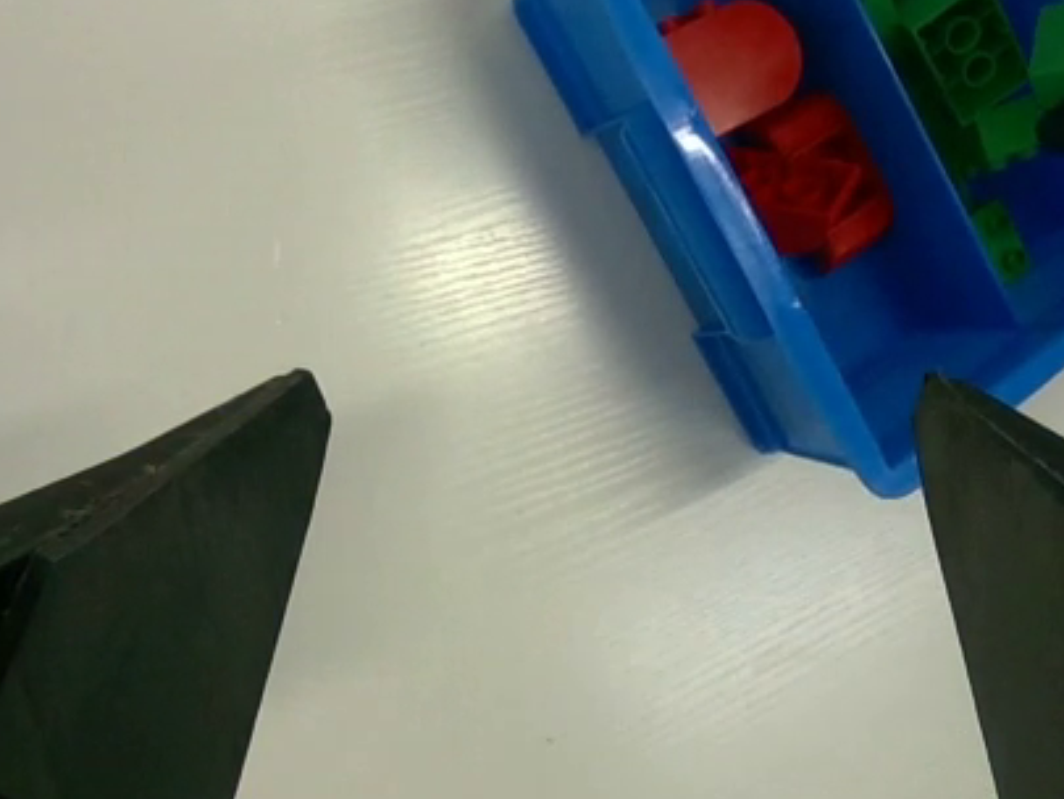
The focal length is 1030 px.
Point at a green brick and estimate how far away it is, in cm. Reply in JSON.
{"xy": [957, 24], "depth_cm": 36.8}
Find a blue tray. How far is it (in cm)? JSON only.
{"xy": [823, 361], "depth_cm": 30.1}
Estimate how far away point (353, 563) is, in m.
0.326
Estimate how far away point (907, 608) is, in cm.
40.1
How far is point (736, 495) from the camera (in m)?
0.377
